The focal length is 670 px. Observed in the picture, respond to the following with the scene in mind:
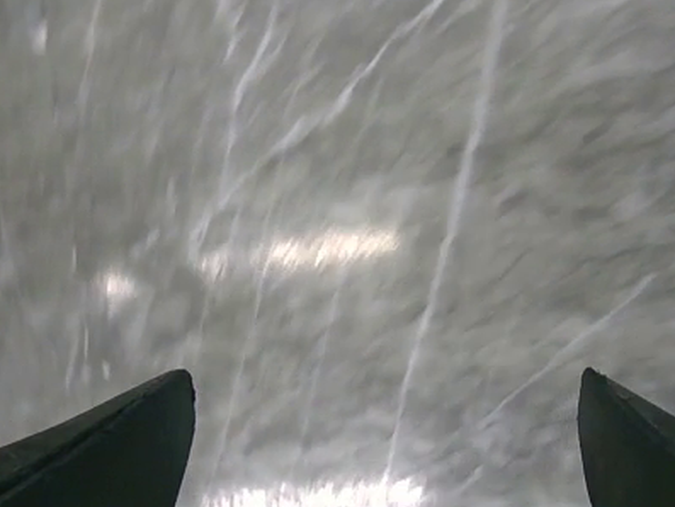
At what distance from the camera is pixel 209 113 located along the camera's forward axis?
1.022 ft

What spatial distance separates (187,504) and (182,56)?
0.203m

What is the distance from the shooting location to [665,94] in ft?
0.848

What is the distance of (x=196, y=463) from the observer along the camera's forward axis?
30.5cm

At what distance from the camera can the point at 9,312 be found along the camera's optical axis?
33.5 centimetres

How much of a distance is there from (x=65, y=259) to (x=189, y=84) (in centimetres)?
10.1

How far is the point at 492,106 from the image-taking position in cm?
27.7

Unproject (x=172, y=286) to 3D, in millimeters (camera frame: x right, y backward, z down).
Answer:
(-74, -312, 16)

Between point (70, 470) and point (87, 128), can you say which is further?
point (87, 128)

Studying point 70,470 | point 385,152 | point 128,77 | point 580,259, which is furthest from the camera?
point 128,77

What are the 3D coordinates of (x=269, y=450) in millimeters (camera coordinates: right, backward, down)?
(-30, -296, 88)

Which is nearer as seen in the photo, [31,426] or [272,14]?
[272,14]

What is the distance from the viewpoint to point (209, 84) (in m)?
0.312

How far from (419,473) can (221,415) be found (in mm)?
93

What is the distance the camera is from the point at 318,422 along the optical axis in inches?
11.43

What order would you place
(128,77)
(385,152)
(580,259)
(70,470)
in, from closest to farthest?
(70,470)
(580,259)
(385,152)
(128,77)

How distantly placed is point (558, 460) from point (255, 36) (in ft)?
0.736

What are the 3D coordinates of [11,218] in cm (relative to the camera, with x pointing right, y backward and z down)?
(-15.5, -33.7, -1.6)

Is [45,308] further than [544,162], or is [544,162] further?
[45,308]

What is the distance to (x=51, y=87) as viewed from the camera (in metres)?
0.334

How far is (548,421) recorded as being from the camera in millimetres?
264

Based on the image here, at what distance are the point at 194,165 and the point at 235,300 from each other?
0.063 m

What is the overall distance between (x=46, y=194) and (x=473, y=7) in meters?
0.213
